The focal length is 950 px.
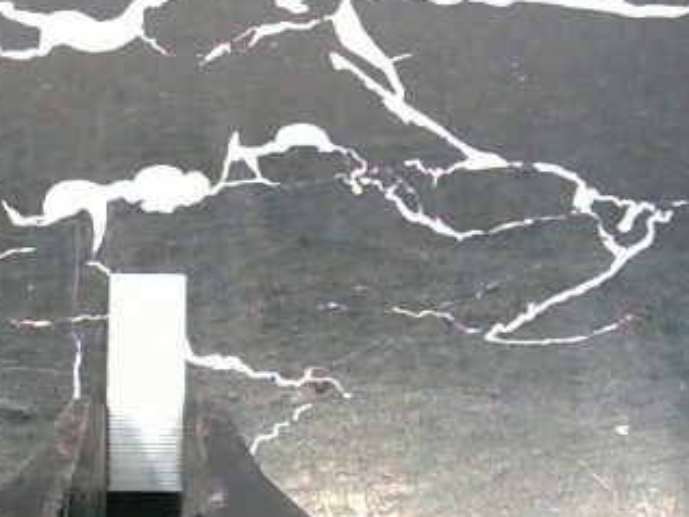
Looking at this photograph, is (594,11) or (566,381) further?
(594,11)

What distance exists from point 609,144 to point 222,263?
74 millimetres

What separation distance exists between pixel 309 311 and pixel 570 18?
77 mm

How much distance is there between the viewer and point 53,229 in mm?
157

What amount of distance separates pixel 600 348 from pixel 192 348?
0.228 feet

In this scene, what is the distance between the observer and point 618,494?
16.1 centimetres

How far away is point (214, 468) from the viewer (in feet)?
0.351

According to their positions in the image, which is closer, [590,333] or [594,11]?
[590,333]

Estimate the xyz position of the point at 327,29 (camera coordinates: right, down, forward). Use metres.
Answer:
(-0.004, -0.042, 0.178)

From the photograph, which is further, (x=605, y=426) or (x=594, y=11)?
(x=594, y=11)

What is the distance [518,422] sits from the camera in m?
0.161

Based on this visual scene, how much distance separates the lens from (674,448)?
165 mm

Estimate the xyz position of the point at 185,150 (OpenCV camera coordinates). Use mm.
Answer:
(-28, -19, 166)

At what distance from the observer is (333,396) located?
0.515 feet

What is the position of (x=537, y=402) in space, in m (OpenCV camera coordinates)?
(0.032, 0.024, 0.163)

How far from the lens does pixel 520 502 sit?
0.516 feet

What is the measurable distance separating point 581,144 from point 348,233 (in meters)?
0.047

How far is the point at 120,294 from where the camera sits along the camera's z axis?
152 millimetres

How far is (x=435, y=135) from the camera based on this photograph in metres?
0.175

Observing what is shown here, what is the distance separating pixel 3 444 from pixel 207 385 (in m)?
0.035

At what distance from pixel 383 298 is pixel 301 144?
1.23 inches
